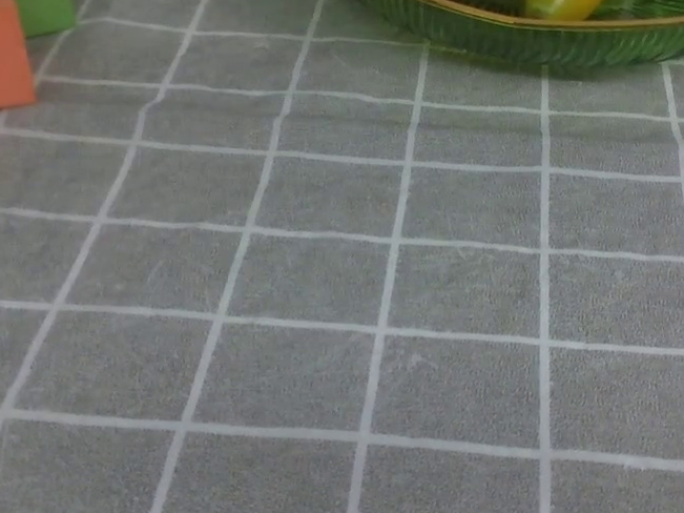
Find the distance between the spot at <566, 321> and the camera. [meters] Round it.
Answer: 0.28 m
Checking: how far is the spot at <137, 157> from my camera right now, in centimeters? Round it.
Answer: 35 cm
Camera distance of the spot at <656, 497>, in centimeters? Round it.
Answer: 24 cm
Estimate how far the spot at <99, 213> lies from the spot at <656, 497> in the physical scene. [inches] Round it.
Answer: 8 in
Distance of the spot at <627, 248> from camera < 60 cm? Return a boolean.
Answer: true
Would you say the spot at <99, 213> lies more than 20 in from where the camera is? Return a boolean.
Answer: false
